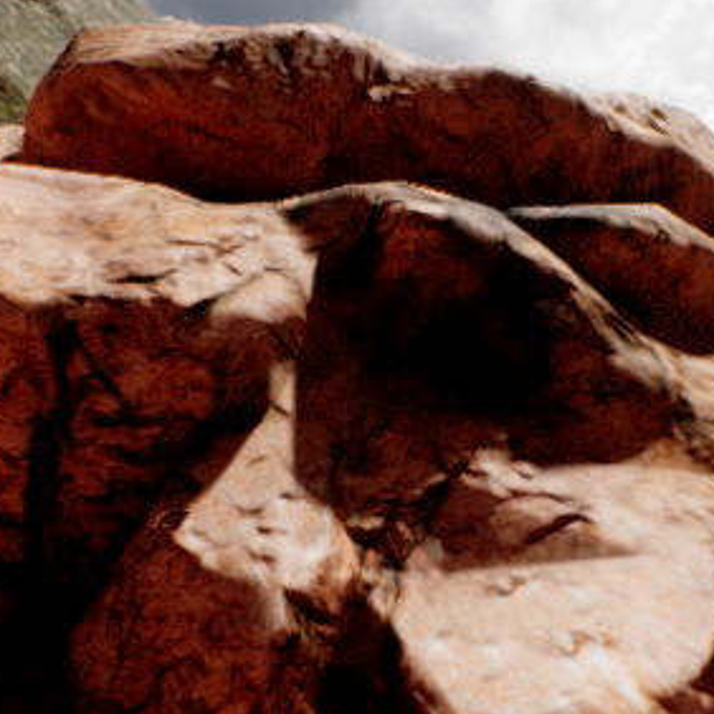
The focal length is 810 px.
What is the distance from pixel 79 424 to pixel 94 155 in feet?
43.0

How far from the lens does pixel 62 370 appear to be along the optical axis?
16.8m

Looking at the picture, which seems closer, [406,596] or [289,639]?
[289,639]

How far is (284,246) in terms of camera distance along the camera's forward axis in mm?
20733

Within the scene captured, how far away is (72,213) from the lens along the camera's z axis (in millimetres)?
19879

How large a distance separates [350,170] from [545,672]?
1711 cm

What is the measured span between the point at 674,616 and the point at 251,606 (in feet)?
23.3

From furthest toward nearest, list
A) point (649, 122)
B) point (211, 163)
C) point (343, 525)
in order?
point (649, 122) → point (211, 163) → point (343, 525)

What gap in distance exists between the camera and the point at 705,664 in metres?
12.4

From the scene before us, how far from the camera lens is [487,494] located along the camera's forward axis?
53.3ft

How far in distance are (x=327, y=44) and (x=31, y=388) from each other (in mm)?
15616

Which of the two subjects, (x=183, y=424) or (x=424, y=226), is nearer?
(x=183, y=424)

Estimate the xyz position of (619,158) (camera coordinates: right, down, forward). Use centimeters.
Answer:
(800, -597, 2515)

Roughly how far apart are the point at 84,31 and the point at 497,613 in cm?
2611

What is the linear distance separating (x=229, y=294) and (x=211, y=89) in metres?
9.76

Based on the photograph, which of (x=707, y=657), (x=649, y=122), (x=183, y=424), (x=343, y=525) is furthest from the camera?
(x=649, y=122)

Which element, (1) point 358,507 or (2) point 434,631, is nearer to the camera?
(2) point 434,631

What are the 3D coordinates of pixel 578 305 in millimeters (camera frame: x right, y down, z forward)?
(5340, -1192, 19593)

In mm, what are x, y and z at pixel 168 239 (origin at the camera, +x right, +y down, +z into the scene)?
(-4418, -2697, 19355)

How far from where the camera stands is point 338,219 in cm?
2123

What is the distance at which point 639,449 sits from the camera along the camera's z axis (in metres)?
17.7

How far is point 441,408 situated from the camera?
58.9ft

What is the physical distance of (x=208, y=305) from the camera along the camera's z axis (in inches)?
689
